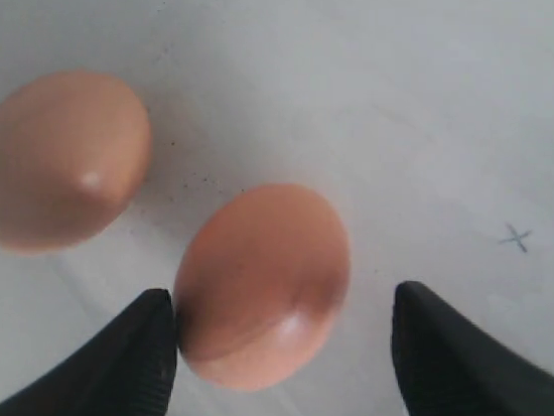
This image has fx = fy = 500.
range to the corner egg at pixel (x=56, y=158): 5.0 in
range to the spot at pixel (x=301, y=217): 5.2 in
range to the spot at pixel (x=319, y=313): 4.9 in
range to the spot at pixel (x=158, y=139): 6.4 in
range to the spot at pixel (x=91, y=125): 5.2 in
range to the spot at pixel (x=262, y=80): 6.1 in
